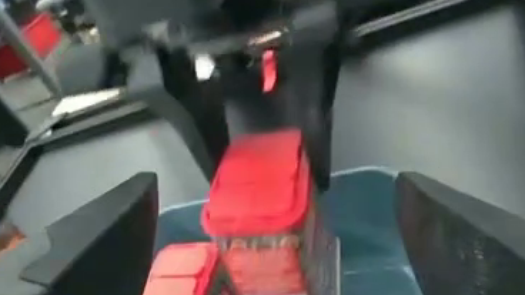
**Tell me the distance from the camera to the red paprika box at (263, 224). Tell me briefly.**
Roughly 19.4 centimetres from the viewpoint.

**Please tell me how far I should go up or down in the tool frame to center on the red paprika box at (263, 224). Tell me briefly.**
I'd say 5.6 centimetres down.

